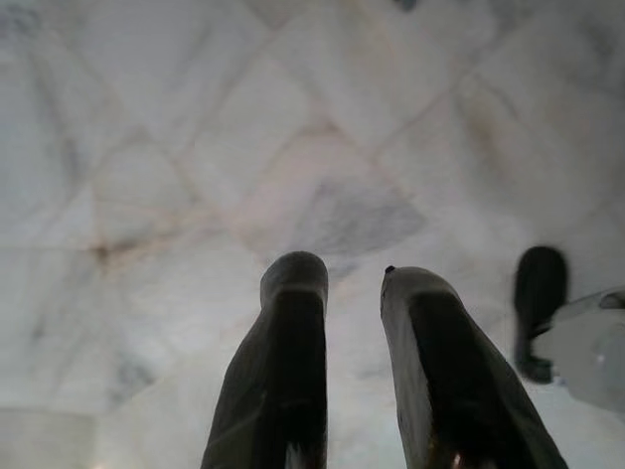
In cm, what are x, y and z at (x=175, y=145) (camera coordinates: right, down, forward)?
(-25.8, -16.8, 76.4)

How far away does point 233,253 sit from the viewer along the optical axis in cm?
71.9

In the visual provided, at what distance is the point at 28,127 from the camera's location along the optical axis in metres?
0.88

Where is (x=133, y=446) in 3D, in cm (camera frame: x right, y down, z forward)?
(-34.5, 40.9, 78.0)

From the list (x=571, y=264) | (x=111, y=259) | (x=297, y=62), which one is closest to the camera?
(x=571, y=264)

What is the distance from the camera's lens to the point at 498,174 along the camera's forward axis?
0.62m

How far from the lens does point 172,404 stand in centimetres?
75.2

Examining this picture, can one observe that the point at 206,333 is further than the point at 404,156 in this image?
Yes

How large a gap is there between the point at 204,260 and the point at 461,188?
457 millimetres

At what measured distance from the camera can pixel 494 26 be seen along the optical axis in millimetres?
619

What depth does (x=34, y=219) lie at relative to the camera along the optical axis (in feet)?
2.82

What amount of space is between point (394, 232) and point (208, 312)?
1.183 ft

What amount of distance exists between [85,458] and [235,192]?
0.62 m

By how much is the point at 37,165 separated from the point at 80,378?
0.46 meters

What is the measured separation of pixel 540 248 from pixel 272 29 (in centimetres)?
57.5

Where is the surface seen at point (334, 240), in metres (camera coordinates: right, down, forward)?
(0.037, 0.011, 0.677)

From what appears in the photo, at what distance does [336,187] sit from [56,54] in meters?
0.69

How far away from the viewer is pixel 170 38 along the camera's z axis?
811mm

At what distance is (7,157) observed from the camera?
881 millimetres

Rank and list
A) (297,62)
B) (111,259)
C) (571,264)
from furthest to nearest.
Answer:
(111,259) > (297,62) > (571,264)

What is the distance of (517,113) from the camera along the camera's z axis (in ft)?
2.01

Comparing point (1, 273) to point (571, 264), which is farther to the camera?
point (1, 273)

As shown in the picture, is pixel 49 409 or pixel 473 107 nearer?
pixel 473 107
